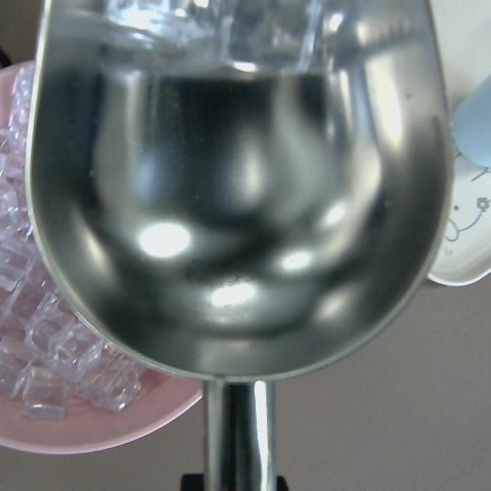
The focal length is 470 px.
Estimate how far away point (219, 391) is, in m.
0.10
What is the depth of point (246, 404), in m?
0.10
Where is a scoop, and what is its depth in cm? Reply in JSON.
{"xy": [232, 205], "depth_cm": 12.5}
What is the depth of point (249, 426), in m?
0.10
